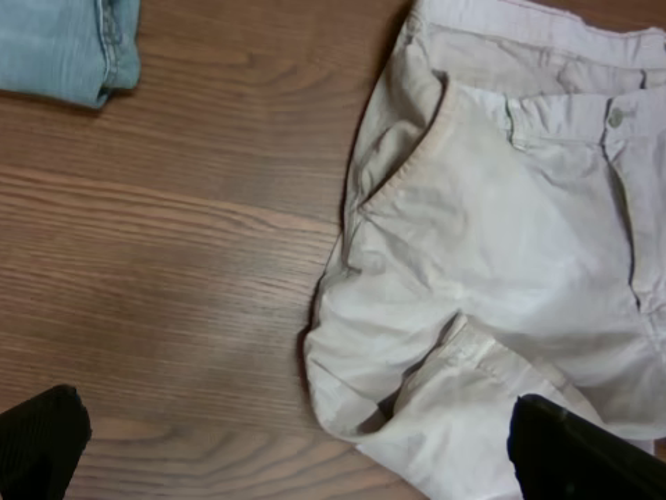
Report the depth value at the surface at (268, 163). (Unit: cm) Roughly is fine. Its depth is about 34 cm.
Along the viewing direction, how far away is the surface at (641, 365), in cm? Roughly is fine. Estimated at 37 cm.
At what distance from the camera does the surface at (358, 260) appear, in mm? About 327 mm.
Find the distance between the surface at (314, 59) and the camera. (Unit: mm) Estimated at 366 mm.
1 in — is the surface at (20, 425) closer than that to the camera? no
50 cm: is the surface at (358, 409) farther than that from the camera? no
